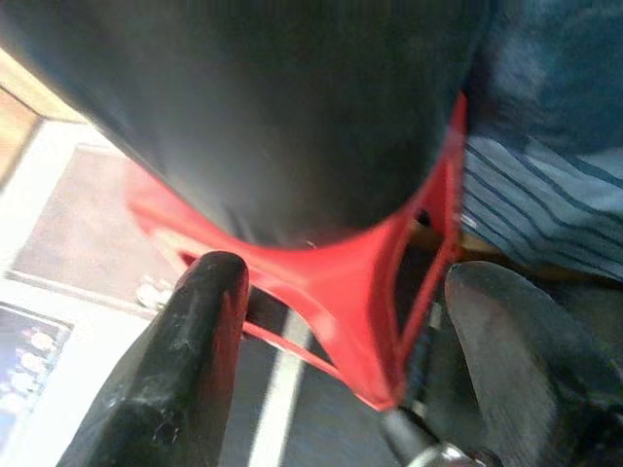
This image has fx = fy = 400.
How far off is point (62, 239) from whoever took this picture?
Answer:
85.6 cm.
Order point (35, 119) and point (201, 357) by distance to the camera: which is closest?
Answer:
Point (201, 357).
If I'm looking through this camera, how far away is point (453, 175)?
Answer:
48.4 cm.
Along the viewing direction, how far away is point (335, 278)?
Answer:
30.5 cm.
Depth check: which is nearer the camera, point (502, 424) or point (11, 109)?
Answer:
Point (502, 424).
